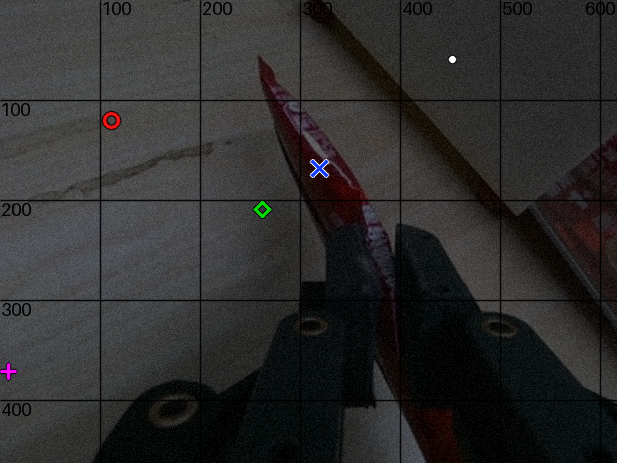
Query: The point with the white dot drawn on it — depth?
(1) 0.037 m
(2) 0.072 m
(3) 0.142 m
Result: (3) 0.142 m
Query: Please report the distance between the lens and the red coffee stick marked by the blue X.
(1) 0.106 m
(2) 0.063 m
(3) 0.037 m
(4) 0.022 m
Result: (1) 0.106 m
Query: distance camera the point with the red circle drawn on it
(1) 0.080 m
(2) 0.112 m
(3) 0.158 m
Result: (3) 0.158 m
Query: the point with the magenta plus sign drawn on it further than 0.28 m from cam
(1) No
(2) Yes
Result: (1) No
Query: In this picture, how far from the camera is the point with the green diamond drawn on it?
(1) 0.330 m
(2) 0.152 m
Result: (2) 0.152 m
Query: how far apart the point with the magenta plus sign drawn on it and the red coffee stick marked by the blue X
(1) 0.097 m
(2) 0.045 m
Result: (1) 0.097 m
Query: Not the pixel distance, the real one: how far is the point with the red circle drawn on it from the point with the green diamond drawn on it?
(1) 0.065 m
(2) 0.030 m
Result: (1) 0.065 m
